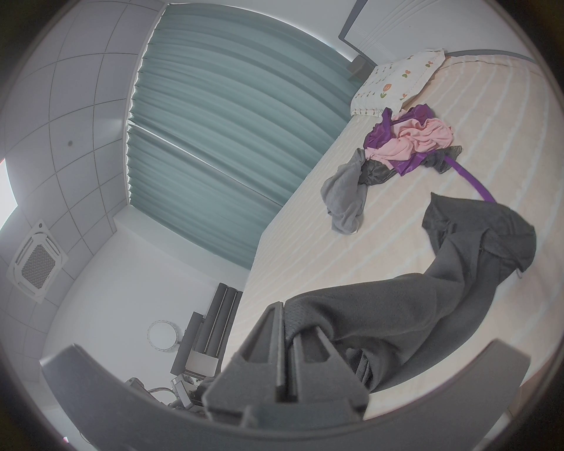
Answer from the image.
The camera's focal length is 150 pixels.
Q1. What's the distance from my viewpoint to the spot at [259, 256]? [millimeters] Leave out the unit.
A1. 1365

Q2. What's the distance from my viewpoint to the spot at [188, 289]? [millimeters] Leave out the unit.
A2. 2352

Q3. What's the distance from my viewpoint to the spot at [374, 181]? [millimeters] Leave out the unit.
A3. 443

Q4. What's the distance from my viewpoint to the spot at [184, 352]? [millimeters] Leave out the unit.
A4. 1505

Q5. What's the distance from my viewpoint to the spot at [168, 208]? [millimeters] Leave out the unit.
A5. 2178

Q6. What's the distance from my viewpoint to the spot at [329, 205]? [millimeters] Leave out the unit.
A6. 494

